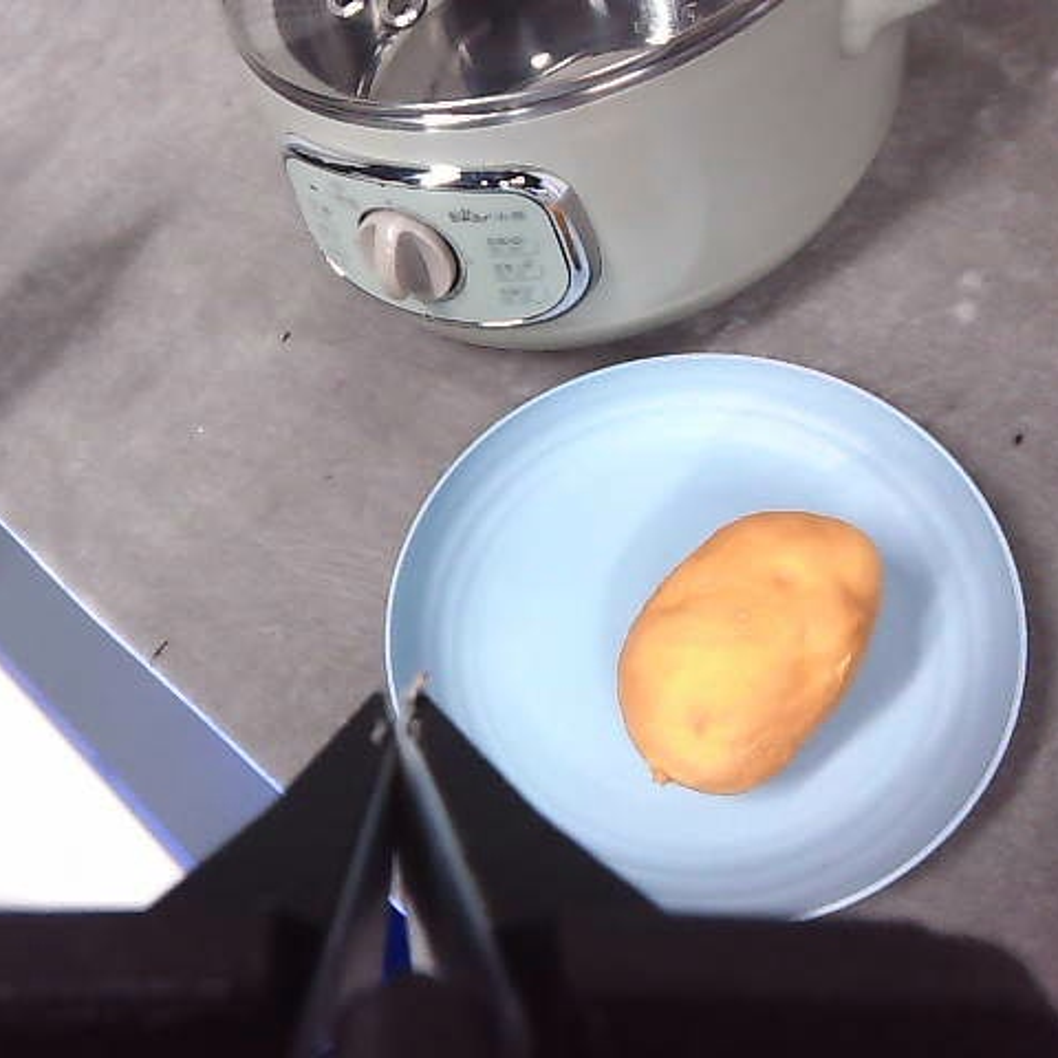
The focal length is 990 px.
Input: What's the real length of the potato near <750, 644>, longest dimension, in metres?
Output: 0.093
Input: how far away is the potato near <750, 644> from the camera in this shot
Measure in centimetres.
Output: 27.8
